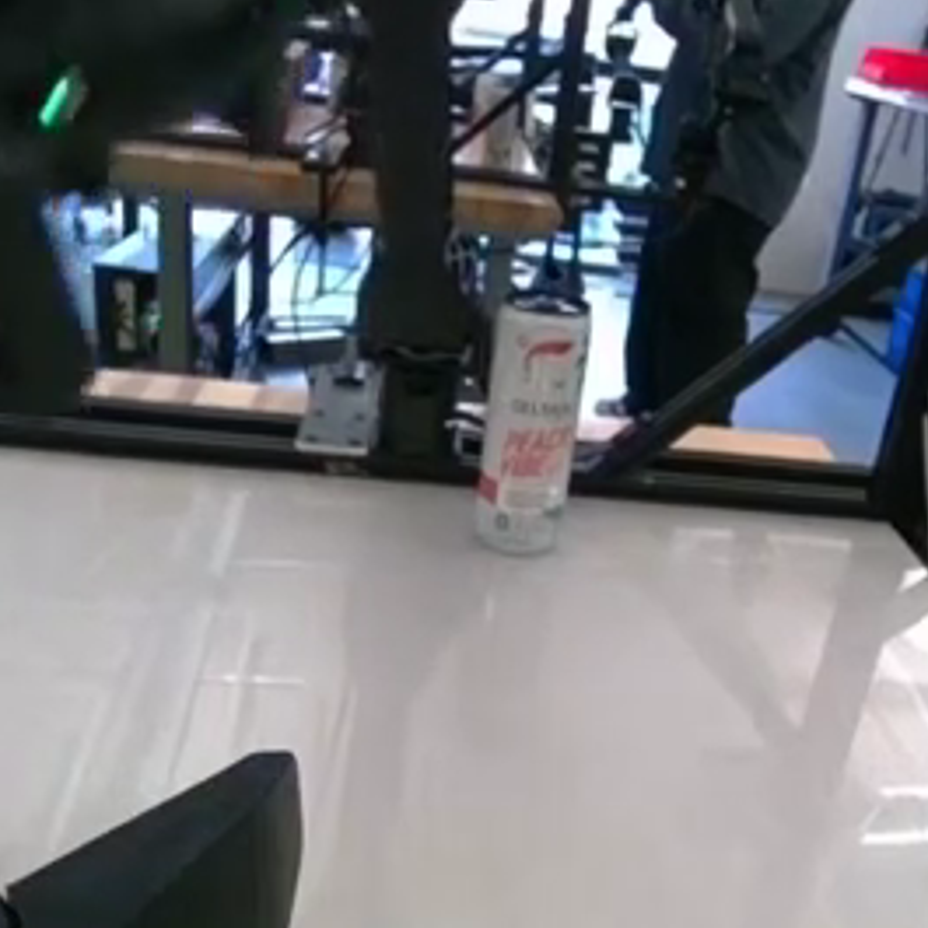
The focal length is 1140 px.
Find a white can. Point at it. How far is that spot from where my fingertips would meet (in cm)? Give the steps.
Where the fingertips would meet: pixel (643, 804), depth ~ 11.0 cm
White can: pixel (541, 337), depth ~ 68.6 cm
Forward = object depth - fingertip depth = 68.6 - 11.0 = 57.6 cm
Right of the fingertips ~ -0.8 cm
Down from the fingertips ~ -18.1 cm
Total distance = sqrt(forward**2 + right**2 + down**2) = sqrt(57.6**2 + (-0.8)**2 + (-18.1)**2) = 60.4 cm
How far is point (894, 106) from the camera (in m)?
5.157
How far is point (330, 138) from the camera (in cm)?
205.9
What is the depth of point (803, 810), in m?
0.552
